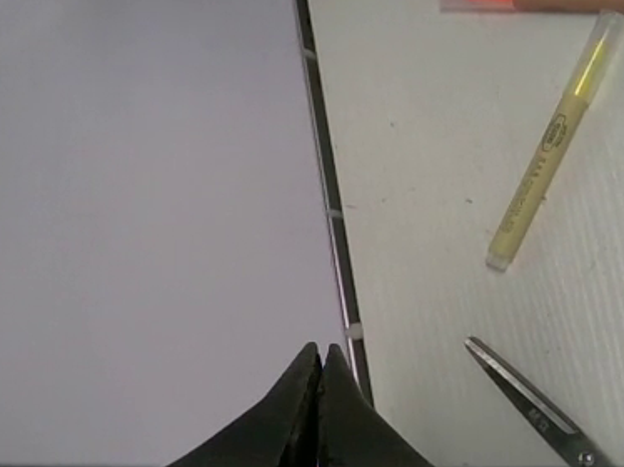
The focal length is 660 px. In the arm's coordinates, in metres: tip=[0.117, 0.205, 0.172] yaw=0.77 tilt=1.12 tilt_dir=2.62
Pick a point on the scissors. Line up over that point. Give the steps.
Scissors: pixel (558, 429)
Where the gripper would land: (512, 378)
Offset right in the image ≈ 0.019 m
Offset up in the image ≈ -0.021 m
Image right, in the arm's axes = (cos(yaw), sin(yaw)) = (cos(0.77), sin(0.77)) = (0.718, 0.696)
Image up, in the arm's axes = (-sin(yaw), cos(yaw)) = (-0.696, 0.718)
Move = offset right × image right + offset up × image up = 0.019 × (0.718, 0.696) + (-0.021) × (-0.696, 0.718) = (0.028, -0.002) m
New position = tip + move = (0.117, 0.205) + (0.028, -0.002) = (0.145, 0.203) m
Distance to move = √(0.028² + (-0.002)²) = 0.028 m
Lined up before the move (within 0.02 m)? 0.028 ≥ 0.02, so no
